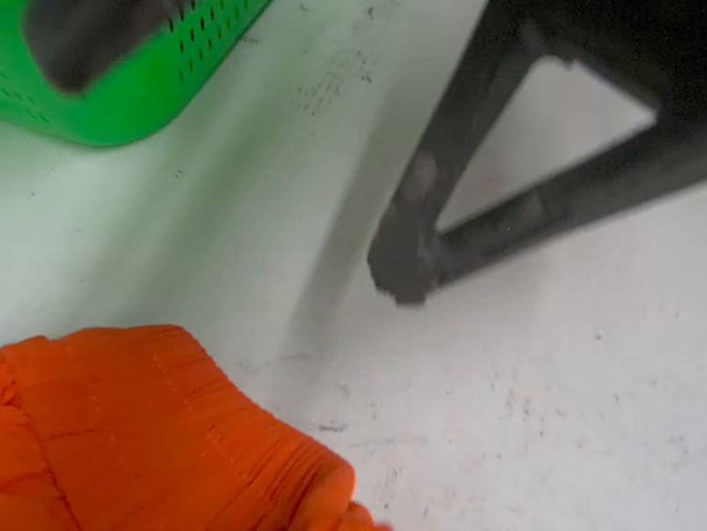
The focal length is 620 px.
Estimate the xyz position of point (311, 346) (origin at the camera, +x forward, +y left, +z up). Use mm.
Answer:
(200, 14, -24)

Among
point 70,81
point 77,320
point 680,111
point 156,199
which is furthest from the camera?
point 156,199

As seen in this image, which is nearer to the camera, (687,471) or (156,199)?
(687,471)

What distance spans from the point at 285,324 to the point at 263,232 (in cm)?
3.9

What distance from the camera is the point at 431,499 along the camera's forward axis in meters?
0.170

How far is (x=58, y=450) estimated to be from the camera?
16.1cm

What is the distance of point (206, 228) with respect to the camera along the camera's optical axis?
0.768 feet

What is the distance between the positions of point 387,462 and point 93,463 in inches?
3.11

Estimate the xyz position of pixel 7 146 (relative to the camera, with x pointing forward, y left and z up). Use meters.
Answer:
(0.275, 0.157, 0.050)

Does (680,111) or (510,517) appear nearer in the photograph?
(680,111)

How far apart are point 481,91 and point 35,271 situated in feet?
0.587

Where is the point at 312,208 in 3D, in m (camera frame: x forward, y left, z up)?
(0.234, 0.016, 0.020)

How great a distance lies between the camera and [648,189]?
0.119 m

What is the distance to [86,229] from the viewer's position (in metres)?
0.240

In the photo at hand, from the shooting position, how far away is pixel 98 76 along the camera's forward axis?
0.066 m

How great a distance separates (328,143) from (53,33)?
0.623ft

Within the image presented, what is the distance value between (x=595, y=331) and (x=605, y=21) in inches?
3.64

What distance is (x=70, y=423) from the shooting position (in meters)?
0.163

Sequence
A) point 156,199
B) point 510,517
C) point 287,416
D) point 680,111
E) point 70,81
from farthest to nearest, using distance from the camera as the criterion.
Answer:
point 156,199
point 287,416
point 510,517
point 680,111
point 70,81

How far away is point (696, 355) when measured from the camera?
7.28 inches

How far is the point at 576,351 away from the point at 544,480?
1.52 inches

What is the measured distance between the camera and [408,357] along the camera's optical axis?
194 millimetres
